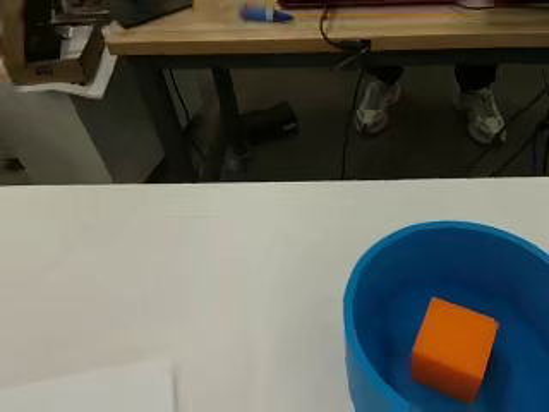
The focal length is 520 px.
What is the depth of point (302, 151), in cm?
185.1
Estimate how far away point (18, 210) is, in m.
0.607
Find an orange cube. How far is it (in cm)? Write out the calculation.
Position in the image: (457, 337)
Edge pixels: (438, 388), (468, 309)
Size in pixels = √((468 - 438)² + (388 - 309)²) = 85 px
Physical size ≈ 6.6 cm
Depth = focal length × physical size / size in pixels = 520 × 6.6 / 85 = 40.4 cm
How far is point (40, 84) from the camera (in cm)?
134.4
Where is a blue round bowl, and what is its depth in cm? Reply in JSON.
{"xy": [481, 268], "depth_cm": 41.9}
